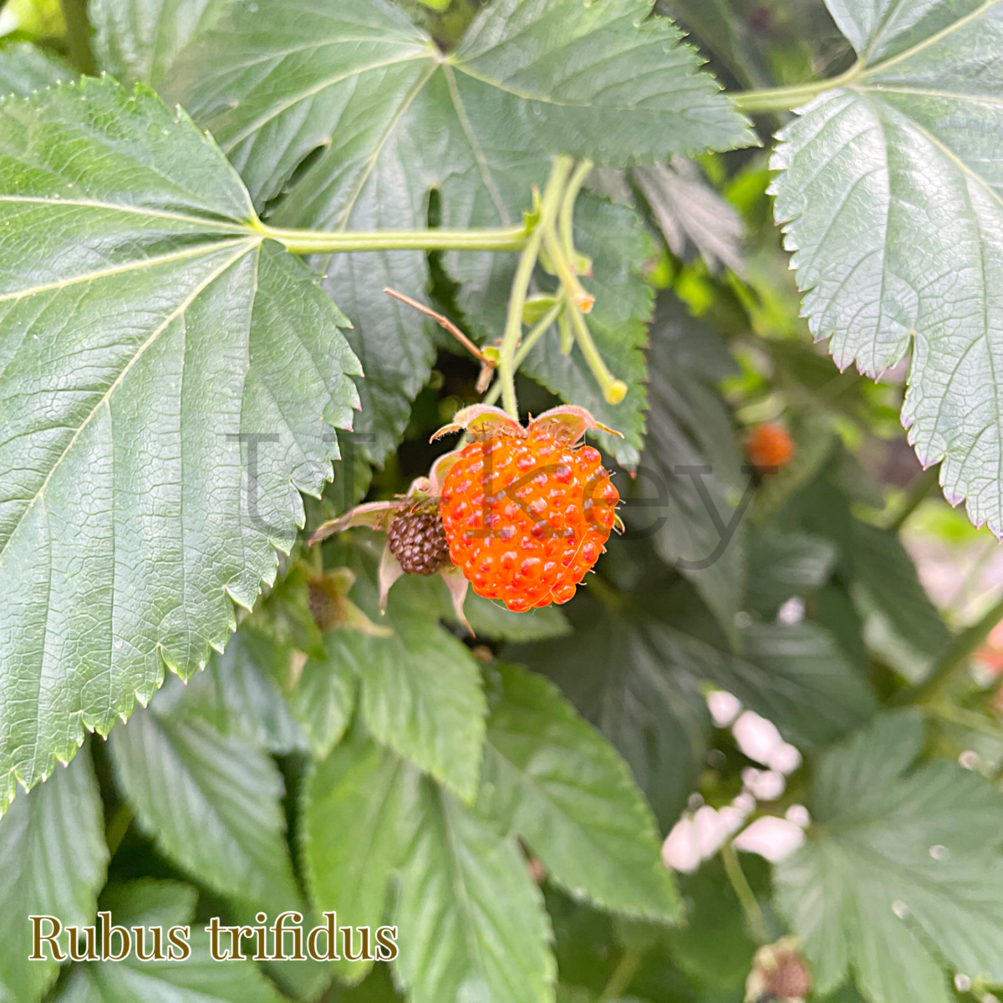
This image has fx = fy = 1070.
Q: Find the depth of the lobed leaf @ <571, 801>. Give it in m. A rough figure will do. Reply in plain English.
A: Somewhere near 0.15 m.
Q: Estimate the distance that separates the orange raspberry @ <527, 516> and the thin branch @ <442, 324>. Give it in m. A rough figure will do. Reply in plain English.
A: Close to 0.02 m.
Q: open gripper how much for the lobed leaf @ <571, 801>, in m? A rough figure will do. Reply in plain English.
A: roughly 0.02 m
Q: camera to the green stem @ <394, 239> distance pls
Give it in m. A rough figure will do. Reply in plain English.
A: Roughly 0.11 m from the viewpoint.
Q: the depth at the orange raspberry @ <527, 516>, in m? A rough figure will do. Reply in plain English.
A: Around 0.10 m.
